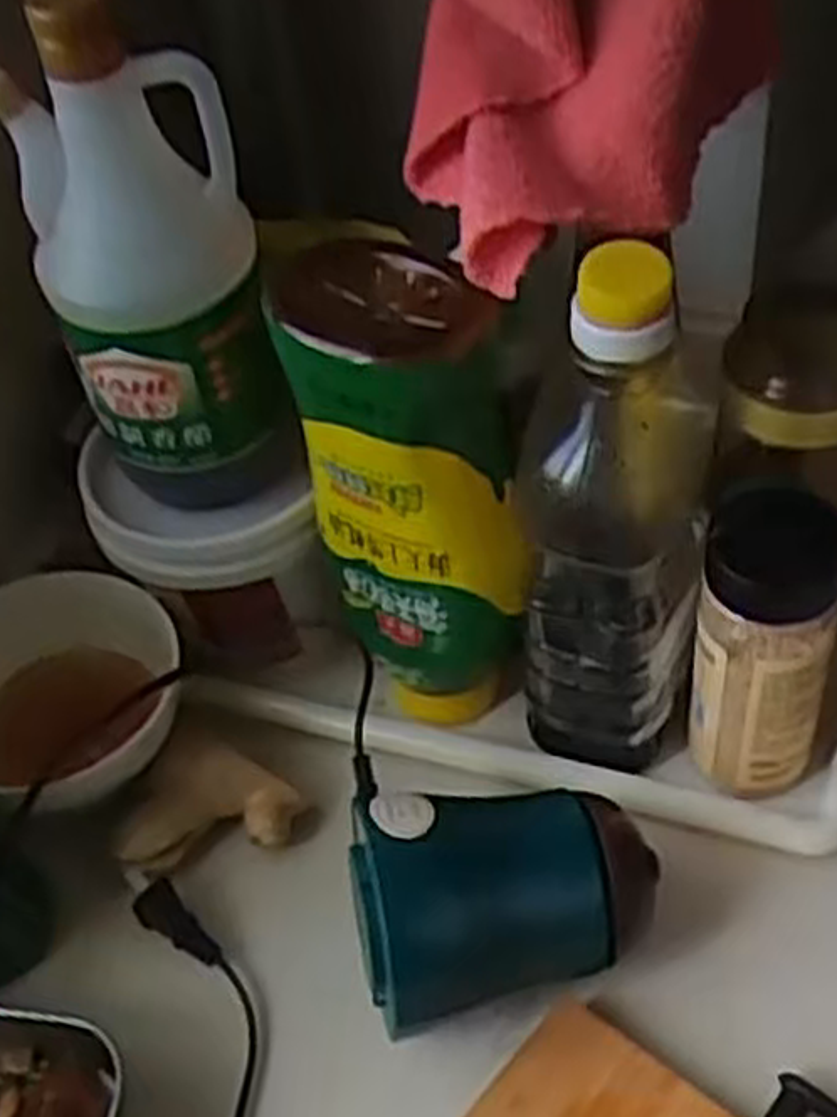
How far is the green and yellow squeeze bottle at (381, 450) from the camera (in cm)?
56.4
